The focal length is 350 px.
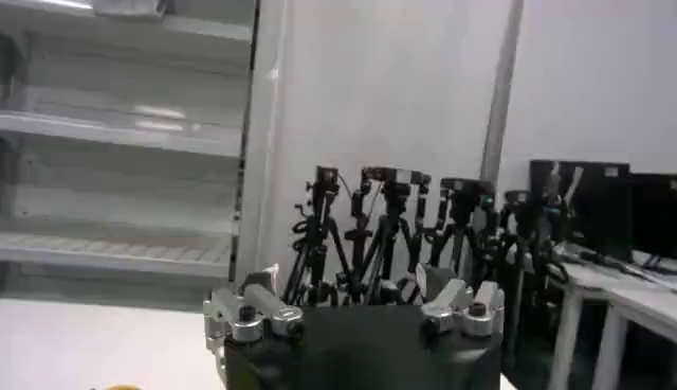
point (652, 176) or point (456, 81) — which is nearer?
point (652, 176)

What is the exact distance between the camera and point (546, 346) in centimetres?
135.3

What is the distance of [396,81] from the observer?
1.64 metres

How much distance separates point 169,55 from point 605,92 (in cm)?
206.1

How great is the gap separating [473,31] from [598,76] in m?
0.71

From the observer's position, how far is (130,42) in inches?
47.59

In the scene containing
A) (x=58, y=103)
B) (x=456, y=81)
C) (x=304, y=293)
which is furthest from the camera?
(x=456, y=81)

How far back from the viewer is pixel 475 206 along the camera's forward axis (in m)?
1.30

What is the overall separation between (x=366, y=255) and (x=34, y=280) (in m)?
1.27

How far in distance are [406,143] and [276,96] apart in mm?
644

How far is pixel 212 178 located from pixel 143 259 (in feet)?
1.47

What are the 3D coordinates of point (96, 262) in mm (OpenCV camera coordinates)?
(-720, 177, 1014)

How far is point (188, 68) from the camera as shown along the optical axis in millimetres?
1372

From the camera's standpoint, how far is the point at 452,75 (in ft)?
5.49

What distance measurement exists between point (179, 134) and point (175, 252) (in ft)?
1.71

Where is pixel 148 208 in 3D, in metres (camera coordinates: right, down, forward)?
(-0.767, 0.026, 1.375)

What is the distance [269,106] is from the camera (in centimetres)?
136.0

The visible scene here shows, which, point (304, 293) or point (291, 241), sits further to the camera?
point (291, 241)

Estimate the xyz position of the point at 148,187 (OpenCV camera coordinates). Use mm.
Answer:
(-763, -57, 1367)

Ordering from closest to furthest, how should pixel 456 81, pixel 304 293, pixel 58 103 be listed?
pixel 304 293, pixel 58 103, pixel 456 81

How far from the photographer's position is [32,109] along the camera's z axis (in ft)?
4.31

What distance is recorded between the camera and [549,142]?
1.78m

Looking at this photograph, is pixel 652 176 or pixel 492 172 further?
pixel 492 172
